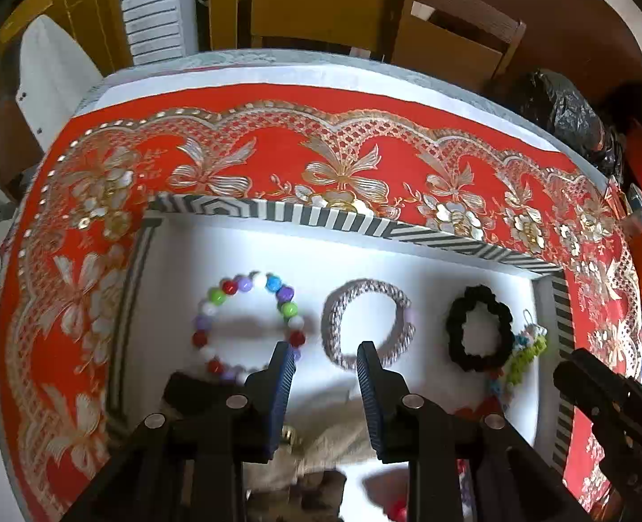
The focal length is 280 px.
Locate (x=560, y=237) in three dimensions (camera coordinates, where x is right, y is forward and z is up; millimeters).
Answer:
(304, 251, 37)

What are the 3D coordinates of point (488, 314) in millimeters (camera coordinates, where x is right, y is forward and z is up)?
(134, 187, -41)

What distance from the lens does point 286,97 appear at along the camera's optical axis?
245mm

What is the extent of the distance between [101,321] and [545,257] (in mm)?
414

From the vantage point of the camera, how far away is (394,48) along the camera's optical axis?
515 mm

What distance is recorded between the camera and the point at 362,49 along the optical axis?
0.592m

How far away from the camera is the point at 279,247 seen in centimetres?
17.7

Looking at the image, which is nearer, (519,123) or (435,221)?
(435,221)

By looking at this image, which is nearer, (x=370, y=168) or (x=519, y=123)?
(x=370, y=168)

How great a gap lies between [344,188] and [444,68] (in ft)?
2.213

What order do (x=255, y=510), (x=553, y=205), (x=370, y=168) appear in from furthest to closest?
(x=553, y=205), (x=370, y=168), (x=255, y=510)

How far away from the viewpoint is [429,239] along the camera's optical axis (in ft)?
0.560

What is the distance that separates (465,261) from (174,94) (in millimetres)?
330

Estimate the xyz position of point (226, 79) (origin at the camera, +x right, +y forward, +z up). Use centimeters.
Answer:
(-10.6, 24.6, 20.5)

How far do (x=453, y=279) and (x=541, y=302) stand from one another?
0.368 ft

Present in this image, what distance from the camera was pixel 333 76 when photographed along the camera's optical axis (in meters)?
0.272

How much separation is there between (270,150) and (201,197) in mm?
91

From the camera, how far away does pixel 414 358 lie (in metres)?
0.166

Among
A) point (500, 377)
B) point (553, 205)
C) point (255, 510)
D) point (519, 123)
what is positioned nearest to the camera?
point (255, 510)

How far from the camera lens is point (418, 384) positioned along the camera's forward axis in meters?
0.159

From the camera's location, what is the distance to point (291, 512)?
0.100 meters

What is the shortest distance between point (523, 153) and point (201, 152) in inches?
16.28

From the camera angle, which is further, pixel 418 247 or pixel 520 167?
pixel 520 167
